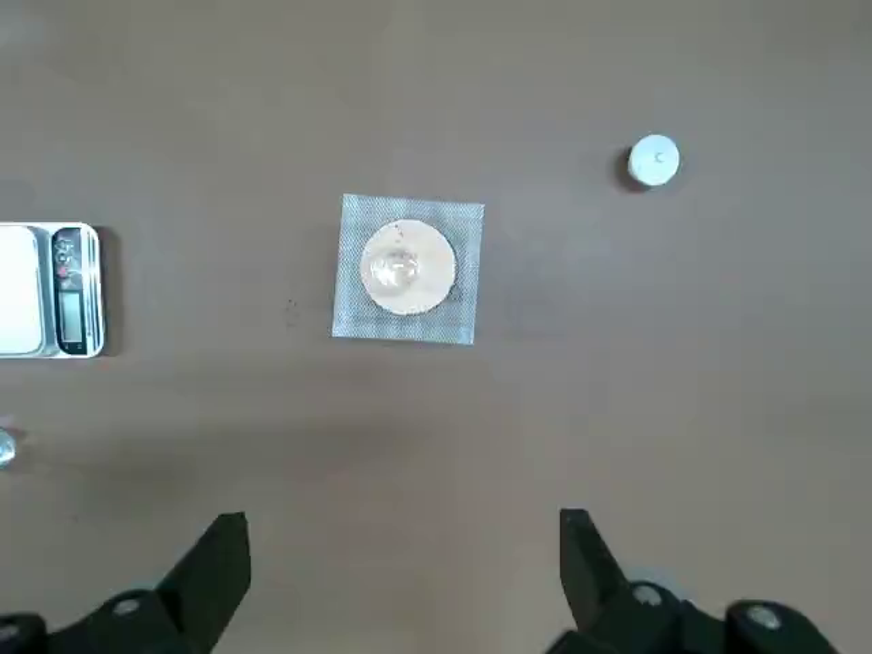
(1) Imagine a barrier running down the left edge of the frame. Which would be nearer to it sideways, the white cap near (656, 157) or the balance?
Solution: The balance
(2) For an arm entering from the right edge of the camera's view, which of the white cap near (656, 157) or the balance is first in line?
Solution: The white cap
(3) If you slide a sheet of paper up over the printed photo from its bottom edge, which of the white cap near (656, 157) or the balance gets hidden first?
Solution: The balance
